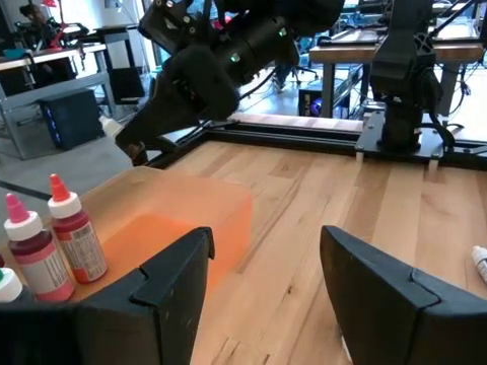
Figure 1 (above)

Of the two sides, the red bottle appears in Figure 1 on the left.
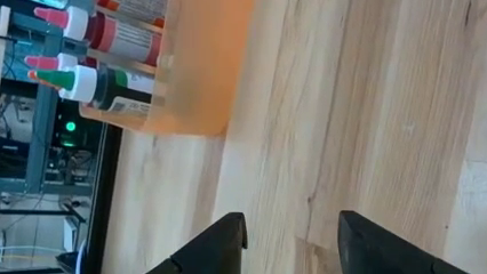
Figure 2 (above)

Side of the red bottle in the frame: left.
